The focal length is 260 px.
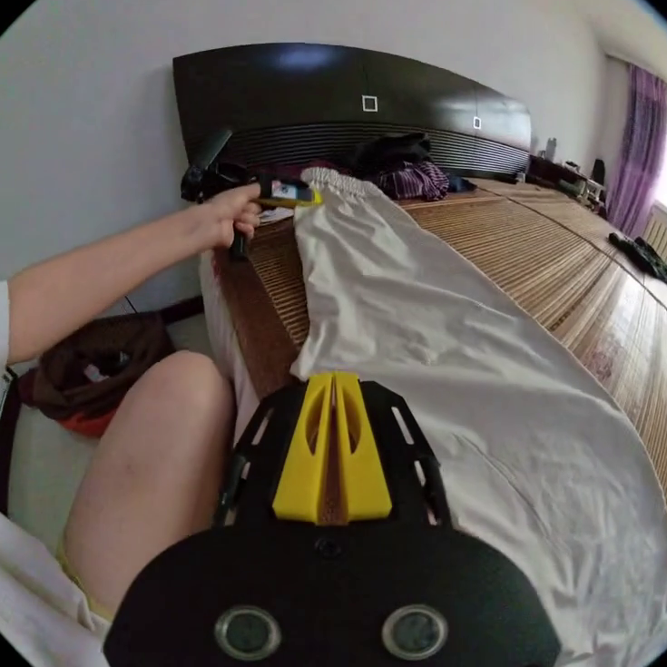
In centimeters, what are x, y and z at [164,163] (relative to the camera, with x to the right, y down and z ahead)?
(-80.1, -82.4, 92.8)

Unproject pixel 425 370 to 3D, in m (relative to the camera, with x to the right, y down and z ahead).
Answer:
(0.120, 0.048, 0.323)

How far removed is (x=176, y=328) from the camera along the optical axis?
1515 mm

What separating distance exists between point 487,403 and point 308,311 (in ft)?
0.99

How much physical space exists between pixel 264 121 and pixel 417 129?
0.86m

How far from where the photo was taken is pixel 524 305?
44.5cm

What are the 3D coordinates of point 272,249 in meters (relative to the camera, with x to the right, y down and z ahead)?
(-0.145, -0.204, 0.597)

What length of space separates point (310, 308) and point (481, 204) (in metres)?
0.92

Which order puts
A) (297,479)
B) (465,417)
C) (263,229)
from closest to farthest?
(297,479) → (465,417) → (263,229)

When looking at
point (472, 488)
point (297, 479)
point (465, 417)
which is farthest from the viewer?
point (465, 417)

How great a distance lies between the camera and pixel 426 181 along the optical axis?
2.835 feet

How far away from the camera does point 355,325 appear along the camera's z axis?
0.38 meters

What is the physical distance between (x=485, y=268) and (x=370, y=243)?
0.28 meters

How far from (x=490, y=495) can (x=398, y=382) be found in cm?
17.1

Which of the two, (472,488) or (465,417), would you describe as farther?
(465,417)

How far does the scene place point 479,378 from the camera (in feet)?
1.00

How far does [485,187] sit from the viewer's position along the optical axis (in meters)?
1.16

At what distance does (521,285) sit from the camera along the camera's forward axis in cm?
49.0

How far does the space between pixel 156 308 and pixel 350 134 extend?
60.03 inches

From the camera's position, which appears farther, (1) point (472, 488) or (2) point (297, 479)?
(1) point (472, 488)

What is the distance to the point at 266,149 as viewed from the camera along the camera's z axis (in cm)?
97.7

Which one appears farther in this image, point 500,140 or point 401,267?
point 500,140

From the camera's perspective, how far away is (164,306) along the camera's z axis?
4.816ft
